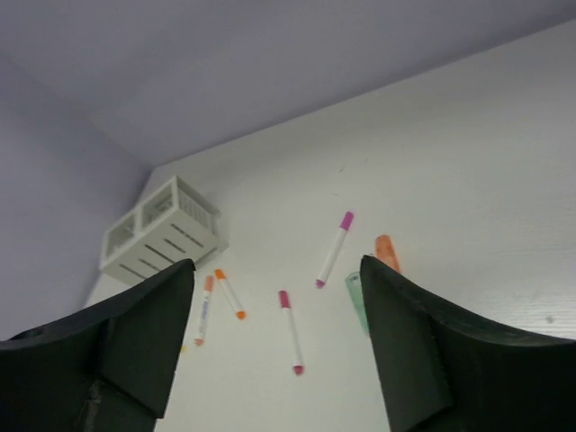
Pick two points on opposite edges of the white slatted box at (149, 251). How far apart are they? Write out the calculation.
Actual size ~ 21.7 cm
Edges: (116, 278), (210, 204)
Apparent size = sqrt((210 - 116)**2 + (278 - 204)**2) = 120 px
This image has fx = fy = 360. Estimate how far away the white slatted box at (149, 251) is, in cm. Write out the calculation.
Distance from the camera = focal length * actual size / apparent size = 360 * 21.7 / 120 = 65.1 cm
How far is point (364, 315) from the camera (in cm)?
43.3
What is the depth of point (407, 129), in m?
0.581
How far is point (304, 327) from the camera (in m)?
0.474
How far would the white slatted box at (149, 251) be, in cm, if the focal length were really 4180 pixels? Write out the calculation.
Distance from the camera = focal length * actual size / apparent size = 4180 * 21.7 / 120 = 755.9 cm
